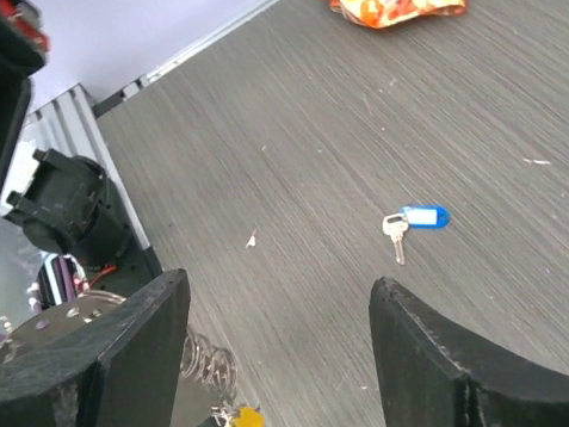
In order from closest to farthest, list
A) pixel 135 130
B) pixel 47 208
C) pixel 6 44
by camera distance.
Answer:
pixel 6 44
pixel 47 208
pixel 135 130

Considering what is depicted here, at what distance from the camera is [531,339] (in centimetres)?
41.5

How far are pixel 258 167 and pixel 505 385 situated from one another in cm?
53.4

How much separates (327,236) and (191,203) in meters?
0.17

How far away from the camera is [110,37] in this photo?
29.75 inches

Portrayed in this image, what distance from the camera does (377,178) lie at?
0.54 m

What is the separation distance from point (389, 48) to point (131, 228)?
1.229 feet

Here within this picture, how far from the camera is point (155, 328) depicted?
112 mm

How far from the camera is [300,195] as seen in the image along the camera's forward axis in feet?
1.83

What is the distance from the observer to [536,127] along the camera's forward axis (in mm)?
511

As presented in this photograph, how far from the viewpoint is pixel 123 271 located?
1.871 feet

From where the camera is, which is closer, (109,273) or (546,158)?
(546,158)

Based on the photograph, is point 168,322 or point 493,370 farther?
point 168,322

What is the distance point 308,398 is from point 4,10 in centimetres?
38.1

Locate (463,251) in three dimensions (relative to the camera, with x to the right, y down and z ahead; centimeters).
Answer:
(16.4, 3.4, 47.1)

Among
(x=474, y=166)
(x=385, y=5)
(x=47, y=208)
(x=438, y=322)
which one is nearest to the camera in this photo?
(x=438, y=322)

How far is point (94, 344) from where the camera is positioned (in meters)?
0.09

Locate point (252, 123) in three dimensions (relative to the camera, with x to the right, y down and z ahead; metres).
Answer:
(-0.039, -0.110, 0.632)

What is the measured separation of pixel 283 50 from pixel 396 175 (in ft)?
0.84

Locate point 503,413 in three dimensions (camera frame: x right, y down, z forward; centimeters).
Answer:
(2.5, 2.3, 5.7)

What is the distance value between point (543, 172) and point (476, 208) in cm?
7.1

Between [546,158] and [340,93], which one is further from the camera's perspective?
[340,93]

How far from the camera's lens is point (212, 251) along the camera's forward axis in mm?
556
